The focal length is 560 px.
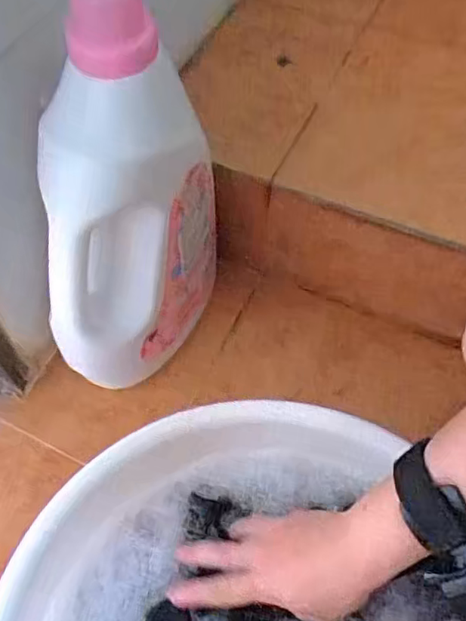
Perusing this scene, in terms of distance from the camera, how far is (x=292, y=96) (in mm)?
646

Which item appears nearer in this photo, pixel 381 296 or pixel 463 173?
pixel 463 173

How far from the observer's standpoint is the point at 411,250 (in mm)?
564

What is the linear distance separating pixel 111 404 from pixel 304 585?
0.994 feet

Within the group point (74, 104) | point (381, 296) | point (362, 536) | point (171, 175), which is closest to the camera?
point (362, 536)

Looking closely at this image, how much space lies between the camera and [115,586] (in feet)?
1.415

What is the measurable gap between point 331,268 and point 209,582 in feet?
1.184

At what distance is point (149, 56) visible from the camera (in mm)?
383

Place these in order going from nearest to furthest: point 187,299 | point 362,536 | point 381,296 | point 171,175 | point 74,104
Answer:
point 362,536, point 74,104, point 171,175, point 187,299, point 381,296

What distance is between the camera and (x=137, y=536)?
444 millimetres

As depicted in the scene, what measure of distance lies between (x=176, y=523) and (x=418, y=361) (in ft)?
1.086

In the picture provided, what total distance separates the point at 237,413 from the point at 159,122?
9.18 inches

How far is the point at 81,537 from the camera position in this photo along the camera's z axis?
446 mm

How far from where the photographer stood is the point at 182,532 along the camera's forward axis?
0.449 metres

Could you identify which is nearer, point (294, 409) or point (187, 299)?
point (294, 409)

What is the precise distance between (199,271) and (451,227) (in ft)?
0.789

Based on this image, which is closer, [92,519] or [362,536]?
[362,536]

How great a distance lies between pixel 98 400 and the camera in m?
0.595

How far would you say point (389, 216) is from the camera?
548 mm

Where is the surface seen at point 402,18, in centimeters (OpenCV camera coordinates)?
(23.4, -40.7, 81.4)

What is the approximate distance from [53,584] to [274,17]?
0.732m

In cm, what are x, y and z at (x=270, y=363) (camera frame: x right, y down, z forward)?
(4.0, 5.8, 62.3)

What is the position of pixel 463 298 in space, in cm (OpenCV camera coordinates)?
(23.0, -1.2, 58.3)
